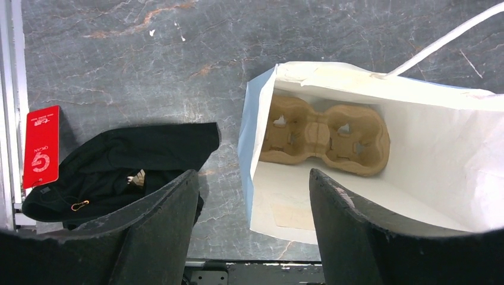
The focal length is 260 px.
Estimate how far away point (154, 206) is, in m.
0.091
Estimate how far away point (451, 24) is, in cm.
43.3
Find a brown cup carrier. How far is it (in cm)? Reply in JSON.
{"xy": [340, 135], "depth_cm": 42.1}
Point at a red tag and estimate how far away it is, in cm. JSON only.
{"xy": [43, 122], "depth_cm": 38.8}
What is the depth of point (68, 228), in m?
0.408
